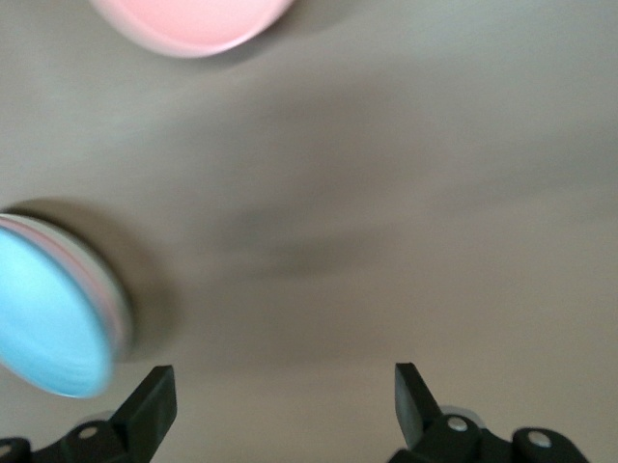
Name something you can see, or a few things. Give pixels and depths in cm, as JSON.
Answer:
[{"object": "blue plate", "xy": [48, 318], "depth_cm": 35.6}]

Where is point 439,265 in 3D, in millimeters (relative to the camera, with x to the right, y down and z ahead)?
(101, 26, 293)

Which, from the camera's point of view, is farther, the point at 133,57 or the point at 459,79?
the point at 133,57

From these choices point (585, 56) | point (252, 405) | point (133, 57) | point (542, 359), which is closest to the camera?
point (585, 56)

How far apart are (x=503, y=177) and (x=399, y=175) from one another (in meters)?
0.070

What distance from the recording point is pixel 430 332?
320 millimetres

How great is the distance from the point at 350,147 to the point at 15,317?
364 mm

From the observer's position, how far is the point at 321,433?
1.328 feet

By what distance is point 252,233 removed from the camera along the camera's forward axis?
0.315m

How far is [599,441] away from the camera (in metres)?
0.333

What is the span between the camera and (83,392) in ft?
1.207

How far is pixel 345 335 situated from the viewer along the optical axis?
0.341 m

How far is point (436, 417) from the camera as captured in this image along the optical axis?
0.111 metres

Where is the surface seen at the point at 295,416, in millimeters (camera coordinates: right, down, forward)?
(-17, 198, 401)

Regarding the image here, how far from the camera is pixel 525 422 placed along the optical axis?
13.40 inches

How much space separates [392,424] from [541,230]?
0.240 meters

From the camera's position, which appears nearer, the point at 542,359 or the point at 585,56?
the point at 585,56
